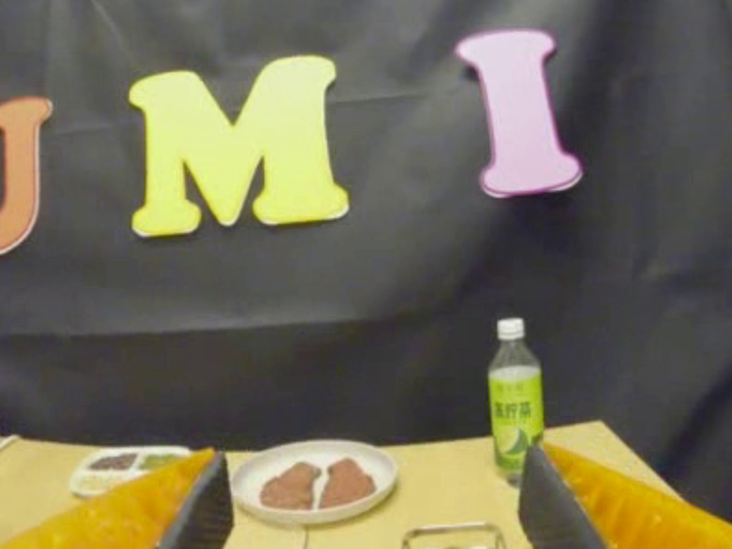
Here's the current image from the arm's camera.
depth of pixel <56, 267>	920 mm
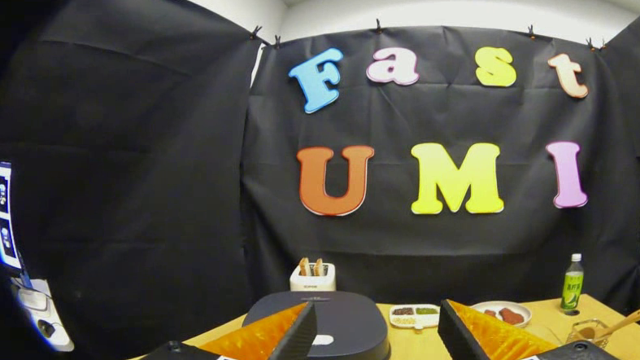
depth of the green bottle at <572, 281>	379 mm
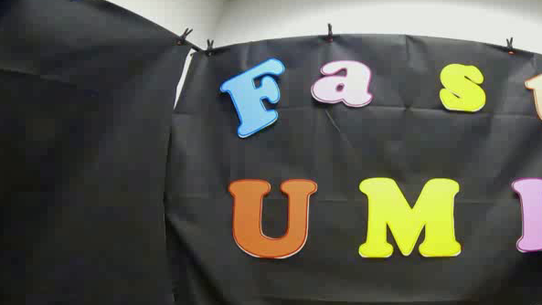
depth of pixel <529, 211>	649 mm
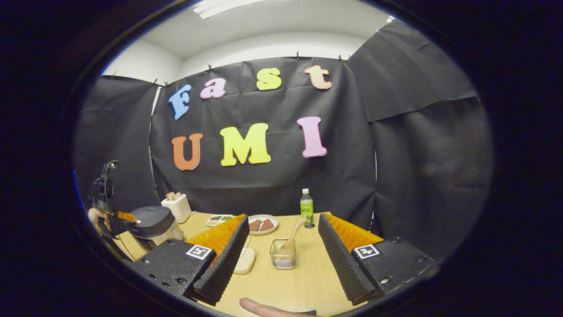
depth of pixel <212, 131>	935 mm
